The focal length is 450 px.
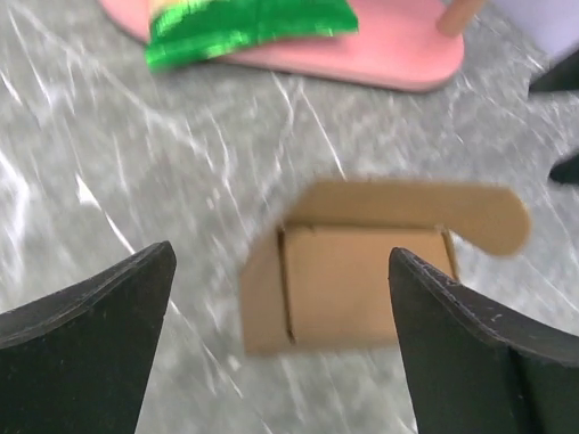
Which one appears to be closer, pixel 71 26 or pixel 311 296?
pixel 311 296

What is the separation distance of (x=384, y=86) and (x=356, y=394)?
311 mm

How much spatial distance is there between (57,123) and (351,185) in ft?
0.831

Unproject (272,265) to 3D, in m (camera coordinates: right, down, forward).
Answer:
(-0.009, 0.027, 0.249)

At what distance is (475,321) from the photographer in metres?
0.085

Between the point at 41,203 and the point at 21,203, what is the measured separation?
0.013 meters

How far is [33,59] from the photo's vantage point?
36.2 centimetres

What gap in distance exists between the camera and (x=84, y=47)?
38.2cm

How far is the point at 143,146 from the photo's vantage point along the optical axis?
357 millimetres

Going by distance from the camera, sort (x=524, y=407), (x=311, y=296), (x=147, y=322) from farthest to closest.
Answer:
1. (x=311, y=296)
2. (x=147, y=322)
3. (x=524, y=407)

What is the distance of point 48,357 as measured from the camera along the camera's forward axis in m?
0.079

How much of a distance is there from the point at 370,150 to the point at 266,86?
0.118m

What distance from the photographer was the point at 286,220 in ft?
0.781

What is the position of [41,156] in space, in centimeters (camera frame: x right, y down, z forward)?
(-18.3, -4.5, 32.9)

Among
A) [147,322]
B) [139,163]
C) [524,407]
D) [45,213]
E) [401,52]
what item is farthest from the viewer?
[401,52]

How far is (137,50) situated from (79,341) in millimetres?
366

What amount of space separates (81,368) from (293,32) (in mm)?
352

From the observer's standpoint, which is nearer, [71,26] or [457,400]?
[457,400]

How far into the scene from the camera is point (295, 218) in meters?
0.238

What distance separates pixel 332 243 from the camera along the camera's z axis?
0.813 ft

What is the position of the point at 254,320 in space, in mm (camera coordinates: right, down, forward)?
(-22, 66, 287)

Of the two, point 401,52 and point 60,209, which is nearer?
point 60,209

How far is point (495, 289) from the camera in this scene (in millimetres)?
399
